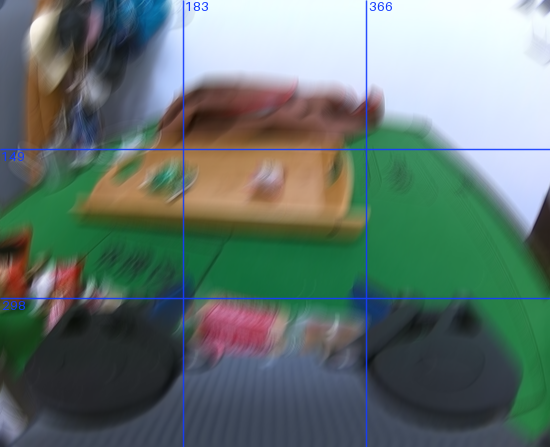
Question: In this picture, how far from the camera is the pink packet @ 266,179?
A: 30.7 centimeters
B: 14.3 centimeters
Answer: A

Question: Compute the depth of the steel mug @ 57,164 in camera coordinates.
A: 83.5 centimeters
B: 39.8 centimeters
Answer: B

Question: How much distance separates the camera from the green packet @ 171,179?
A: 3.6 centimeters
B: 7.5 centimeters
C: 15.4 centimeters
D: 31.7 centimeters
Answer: D

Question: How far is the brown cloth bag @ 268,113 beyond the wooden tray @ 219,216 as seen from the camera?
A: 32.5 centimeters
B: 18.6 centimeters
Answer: B

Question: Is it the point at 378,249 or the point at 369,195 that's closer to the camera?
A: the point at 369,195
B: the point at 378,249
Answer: B

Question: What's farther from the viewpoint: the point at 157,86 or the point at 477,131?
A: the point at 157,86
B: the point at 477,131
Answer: A

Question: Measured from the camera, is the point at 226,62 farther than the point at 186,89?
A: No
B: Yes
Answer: B

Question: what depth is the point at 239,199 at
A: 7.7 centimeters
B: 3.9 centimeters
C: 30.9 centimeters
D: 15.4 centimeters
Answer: C

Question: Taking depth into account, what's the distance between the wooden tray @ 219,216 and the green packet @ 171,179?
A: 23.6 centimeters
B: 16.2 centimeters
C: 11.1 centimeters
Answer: C

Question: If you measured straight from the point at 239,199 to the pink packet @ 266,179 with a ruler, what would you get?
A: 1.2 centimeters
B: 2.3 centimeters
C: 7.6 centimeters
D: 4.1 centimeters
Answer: D

